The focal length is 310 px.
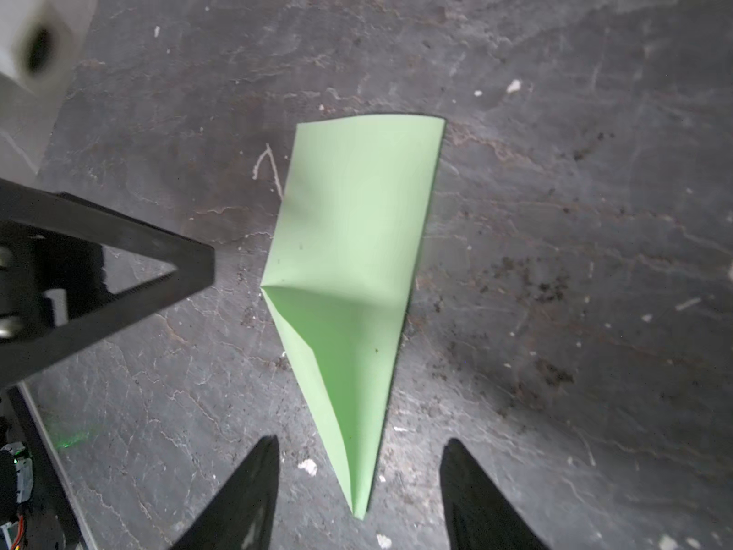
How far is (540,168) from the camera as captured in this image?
5.58 inches

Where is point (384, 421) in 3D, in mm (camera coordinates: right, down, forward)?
(9, 71, 160)

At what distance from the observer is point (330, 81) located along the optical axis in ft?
0.65

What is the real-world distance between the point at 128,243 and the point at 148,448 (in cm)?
20.0

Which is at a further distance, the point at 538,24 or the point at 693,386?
the point at 538,24

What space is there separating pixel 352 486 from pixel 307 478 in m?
0.03

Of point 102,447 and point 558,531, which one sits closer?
point 558,531

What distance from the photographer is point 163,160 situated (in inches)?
10.43

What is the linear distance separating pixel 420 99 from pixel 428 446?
0.17 m

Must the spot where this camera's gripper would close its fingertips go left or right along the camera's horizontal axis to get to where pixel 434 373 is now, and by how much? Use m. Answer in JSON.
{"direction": "right", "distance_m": 0.036}

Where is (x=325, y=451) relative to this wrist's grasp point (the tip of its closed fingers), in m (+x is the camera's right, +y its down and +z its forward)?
(-0.020, 0.042, 0.078)

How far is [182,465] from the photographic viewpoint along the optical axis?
0.22 metres

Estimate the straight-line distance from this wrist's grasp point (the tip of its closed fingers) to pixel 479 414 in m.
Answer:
0.07

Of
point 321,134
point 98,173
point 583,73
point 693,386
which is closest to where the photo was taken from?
point 693,386

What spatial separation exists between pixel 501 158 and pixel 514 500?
0.14m

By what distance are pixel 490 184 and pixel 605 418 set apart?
0.341ft

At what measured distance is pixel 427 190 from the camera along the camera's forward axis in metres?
0.16

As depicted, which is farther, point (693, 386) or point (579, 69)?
point (579, 69)

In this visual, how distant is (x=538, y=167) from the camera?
14.2 centimetres

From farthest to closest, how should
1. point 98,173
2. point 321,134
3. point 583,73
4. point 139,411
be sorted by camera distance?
point 98,173, point 139,411, point 321,134, point 583,73

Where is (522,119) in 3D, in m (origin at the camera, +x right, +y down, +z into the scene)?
(0.073, -0.069, 0.147)

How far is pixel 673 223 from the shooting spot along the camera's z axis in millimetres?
121

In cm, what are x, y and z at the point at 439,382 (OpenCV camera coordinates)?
(3.5, 4.9, 15.1)

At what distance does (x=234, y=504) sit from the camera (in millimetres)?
66

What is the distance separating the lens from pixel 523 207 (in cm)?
14.3

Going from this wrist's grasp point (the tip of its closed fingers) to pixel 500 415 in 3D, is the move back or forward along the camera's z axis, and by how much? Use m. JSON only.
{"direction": "forward", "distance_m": 0.044}
